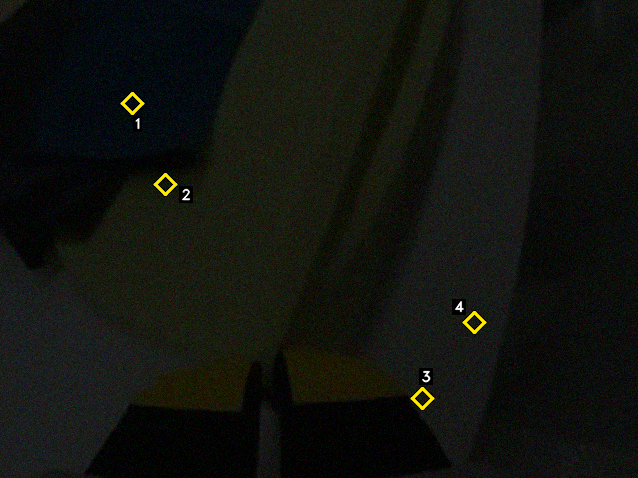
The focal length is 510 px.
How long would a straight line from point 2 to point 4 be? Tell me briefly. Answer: About 0.160 metres apart.
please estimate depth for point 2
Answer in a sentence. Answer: I'd estimate 0.226 metres.
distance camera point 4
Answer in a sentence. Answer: The camera is 0.234 metres from point 4.
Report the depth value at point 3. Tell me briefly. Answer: Close to 0.218 metres.
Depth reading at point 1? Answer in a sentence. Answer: I'd estimate 0.229 metres.
